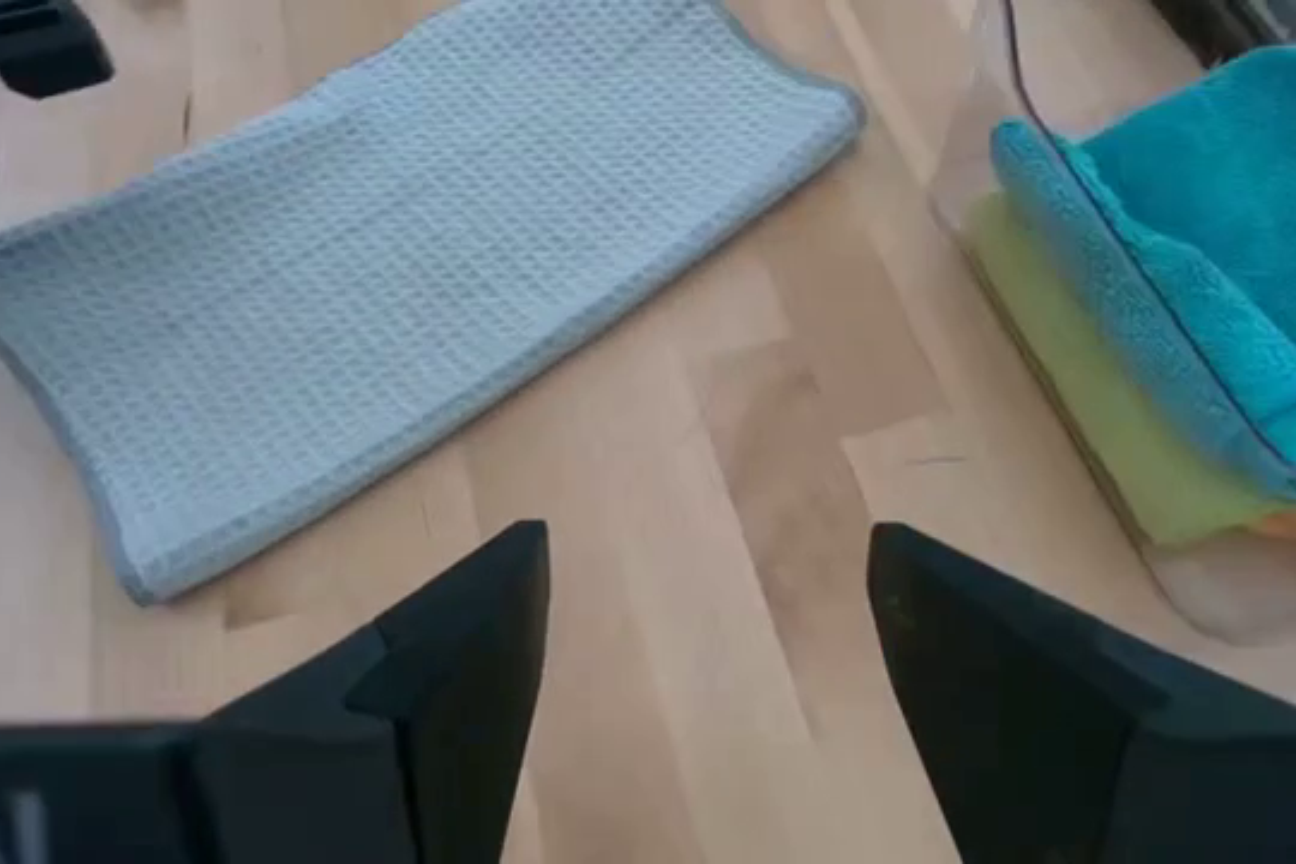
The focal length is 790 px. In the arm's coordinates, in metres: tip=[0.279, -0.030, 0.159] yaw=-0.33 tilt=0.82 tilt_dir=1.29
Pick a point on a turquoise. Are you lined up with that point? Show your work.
Turquoise: pixel (1230, 214)
Spot straight below the gripper: (711, 714)
Error right in the image ≈ 0.187 m
Error up in the image ≈ 0.159 m
Image right, in the arm's axes = (cos(yaw), sin(yaw)) = (cos(-0.33), sin(-0.33)) = (0.946, -0.324)
Image up, in the arm's axes = (-sin(yaw), cos(yaw)) = (0.324, 0.946)
Move = error right × image right + error up × image up = 0.187 × (0.946, -0.324) + 0.159 × (0.324, 0.946) = (0.228, 0.090) m
Target = tip + move = (0.279, -0.030) + (0.228, 0.090) = (0.507, 0.060) m
Length of the move = √(0.228² + 0.090²) = 0.245 m
Lined up (within 0.02 m)? 0.245 ≥ 0.02, so no
